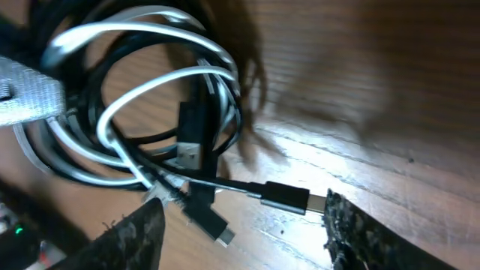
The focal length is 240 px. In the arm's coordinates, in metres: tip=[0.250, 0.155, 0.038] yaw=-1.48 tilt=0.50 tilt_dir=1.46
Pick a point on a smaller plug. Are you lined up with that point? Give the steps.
Smaller plug: at (218, 227)
Where the gripper would land: (280, 169)
Error right in the picture ≈ -0.012 m
Error up in the picture ≈ -0.012 m
Picture right, in the arm's axes = (cos(yaw), sin(yaw)) = (cos(-1.48), sin(-1.48)) = (0.091, -0.996)
Picture up, in the arm's axes = (-sin(yaw), cos(yaw)) = (0.996, 0.091)
Move = error right × picture right + error up × picture up = -0.012 × (0.091, -0.996) + (-0.012) × (0.996, 0.091) = (-0.013, 0.011) m
Goal = tip + move = (0.250, 0.155) + (-0.013, 0.011) = (0.237, 0.166) m
Distance to move = √((-0.013)² + 0.011²) = 0.017 m
Lined up (within 0.02 m)? 0.017 < 0.02, so yes
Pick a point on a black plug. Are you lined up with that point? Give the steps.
Black plug: at (284, 198)
Where the gripper would land: (280, 169)
Error right in the picture ≈ 0.014 m
Error up in the picture ≈ 0.006 m (as if seen from straight overhead; perspective puts the point's pixel below the landing spot)
Picture right, in the arm's axes = (cos(yaw), sin(yaw)) = (cos(-1.48), sin(-1.48)) = (0.091, -0.996)
Picture up, in the arm's axes = (-sin(yaw), cos(yaw)) = (0.996, 0.091)
Move = error right × picture right + error up × picture up = 0.014 × (0.091, -0.996) + 0.006 × (0.996, 0.091) = (0.007, -0.013) m
Goal = tip + move = (0.250, 0.155) + (0.007, -0.013) = (0.257, 0.142) m
Distance to move = √(0.007² + (-0.013)²) = 0.015 m
Lined up (within 0.02 m)? 0.015 < 0.02, so yes
